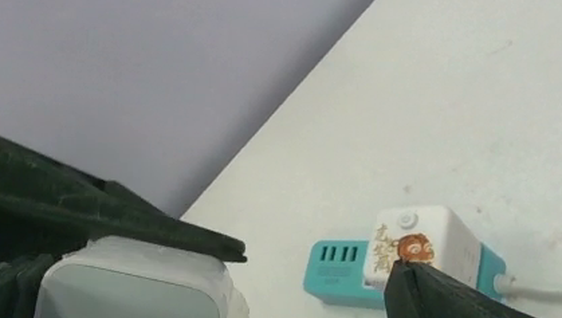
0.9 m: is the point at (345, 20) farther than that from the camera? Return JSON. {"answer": false}
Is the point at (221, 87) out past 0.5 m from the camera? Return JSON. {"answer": true}
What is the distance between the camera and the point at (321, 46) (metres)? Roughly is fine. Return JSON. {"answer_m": 0.71}
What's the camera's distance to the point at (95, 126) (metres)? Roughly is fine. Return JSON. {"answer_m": 0.64}
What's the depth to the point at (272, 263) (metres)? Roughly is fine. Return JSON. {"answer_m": 0.58}
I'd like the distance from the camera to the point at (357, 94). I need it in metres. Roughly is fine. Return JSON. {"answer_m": 0.63}
